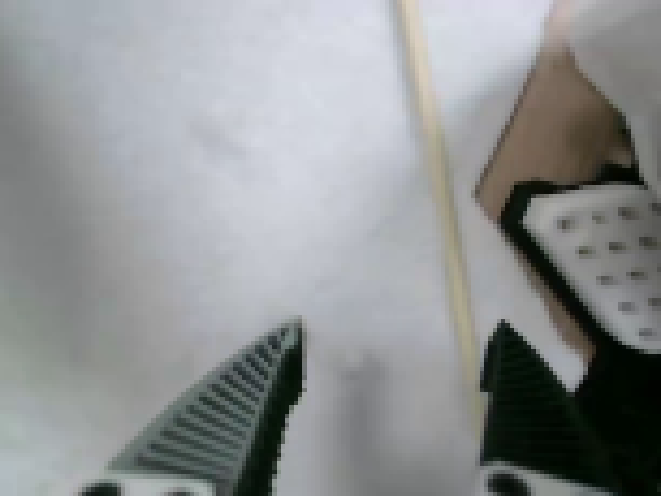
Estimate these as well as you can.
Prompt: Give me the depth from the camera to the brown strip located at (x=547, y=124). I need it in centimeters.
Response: about 14.7 cm

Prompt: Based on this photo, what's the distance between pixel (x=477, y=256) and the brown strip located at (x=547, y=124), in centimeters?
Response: about 4.7 cm

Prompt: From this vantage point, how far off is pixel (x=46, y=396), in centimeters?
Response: about 17.8 cm

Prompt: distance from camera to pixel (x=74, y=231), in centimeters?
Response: about 16.5 cm

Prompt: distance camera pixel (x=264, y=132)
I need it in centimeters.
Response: about 15.4 cm

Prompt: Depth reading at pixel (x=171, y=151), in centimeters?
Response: about 15.7 cm

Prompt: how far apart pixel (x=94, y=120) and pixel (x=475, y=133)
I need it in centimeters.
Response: about 12.6 cm

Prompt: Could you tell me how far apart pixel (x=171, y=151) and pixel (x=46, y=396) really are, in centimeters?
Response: about 10.6 cm

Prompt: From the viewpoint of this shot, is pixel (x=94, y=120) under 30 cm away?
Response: yes

